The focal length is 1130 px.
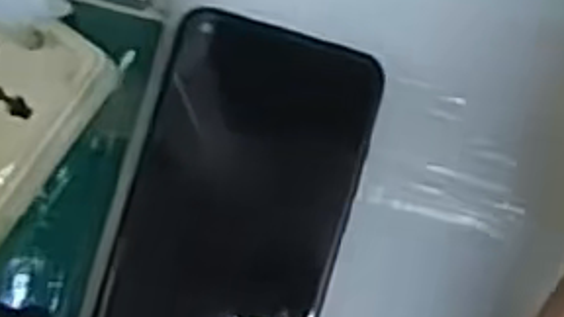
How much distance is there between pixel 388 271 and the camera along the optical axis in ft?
1.47

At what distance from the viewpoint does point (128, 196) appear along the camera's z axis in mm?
406

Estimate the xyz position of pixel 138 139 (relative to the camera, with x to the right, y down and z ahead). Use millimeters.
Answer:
(-51, -6, 410)

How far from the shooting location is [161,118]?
40.5 cm

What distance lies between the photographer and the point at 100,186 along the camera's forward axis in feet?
1.37

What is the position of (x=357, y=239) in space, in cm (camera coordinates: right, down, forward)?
(3.0, 3.2, 44.2)

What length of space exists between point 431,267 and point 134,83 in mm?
137

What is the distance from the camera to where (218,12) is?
40.7 cm

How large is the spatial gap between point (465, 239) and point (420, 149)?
0.199 feet

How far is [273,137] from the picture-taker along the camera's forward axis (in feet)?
1.32

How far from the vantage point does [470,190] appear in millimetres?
412

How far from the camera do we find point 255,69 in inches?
15.97

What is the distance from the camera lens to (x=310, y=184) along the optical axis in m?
0.40

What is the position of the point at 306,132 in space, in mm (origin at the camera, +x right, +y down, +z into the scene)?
(9, -9, 405)

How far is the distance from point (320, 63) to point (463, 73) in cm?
5.2

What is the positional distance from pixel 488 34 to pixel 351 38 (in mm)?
51

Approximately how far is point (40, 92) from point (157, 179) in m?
0.05

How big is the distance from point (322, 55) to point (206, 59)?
4.1 cm
